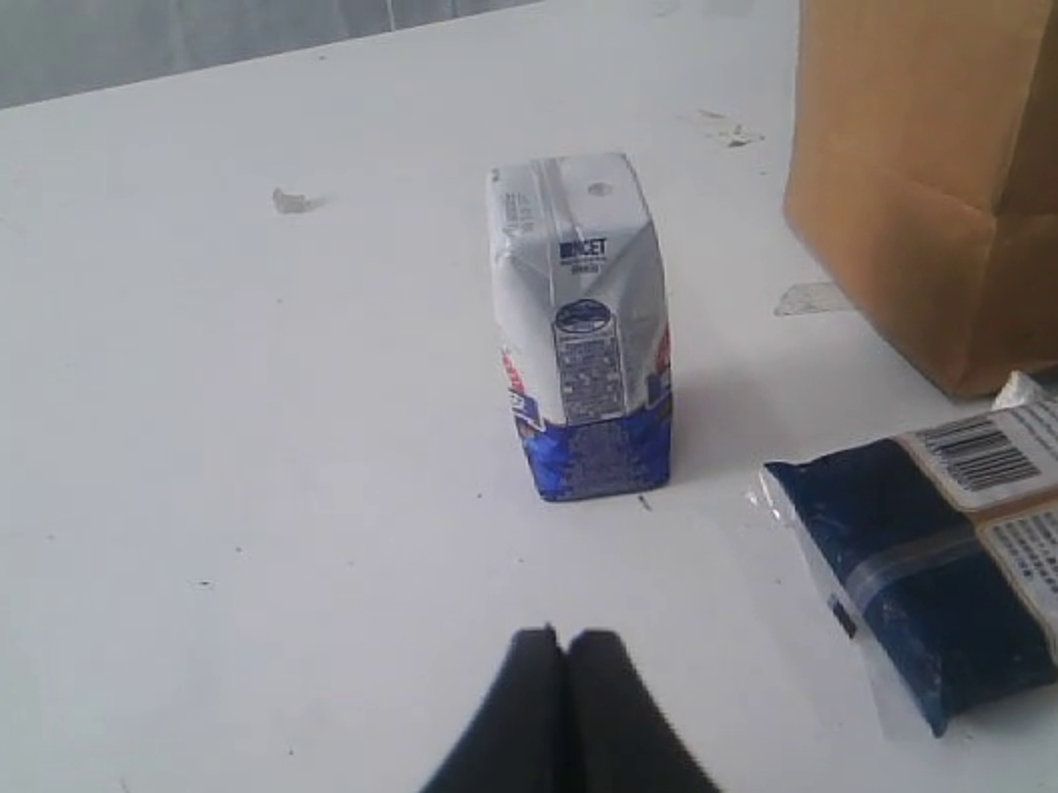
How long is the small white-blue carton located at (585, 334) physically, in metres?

0.108 metres

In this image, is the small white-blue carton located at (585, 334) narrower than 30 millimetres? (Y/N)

N

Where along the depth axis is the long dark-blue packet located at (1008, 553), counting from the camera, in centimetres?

26.5 centimetres

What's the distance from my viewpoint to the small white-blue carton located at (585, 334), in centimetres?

28.3 centimetres

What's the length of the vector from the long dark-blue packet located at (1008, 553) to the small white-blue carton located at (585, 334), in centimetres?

12.9 centimetres

